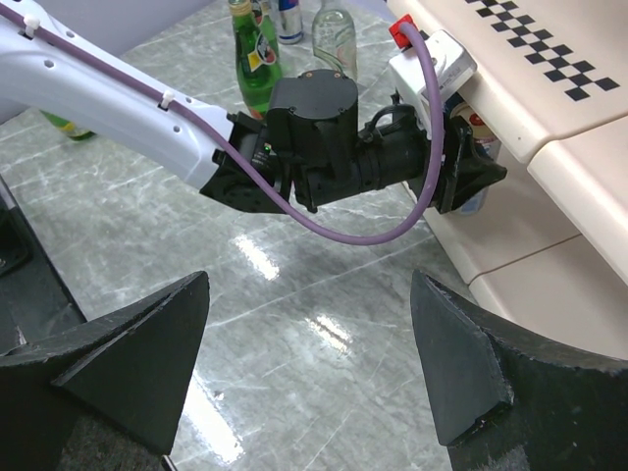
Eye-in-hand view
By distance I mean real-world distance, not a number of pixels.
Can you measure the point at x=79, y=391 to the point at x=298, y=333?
381mm

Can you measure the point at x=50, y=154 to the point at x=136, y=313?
702mm

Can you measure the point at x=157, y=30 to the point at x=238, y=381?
788mm

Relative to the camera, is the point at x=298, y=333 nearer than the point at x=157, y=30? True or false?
true

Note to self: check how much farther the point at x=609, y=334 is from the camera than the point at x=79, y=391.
309mm

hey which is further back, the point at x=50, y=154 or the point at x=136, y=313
the point at x=50, y=154

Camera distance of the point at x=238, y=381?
422mm

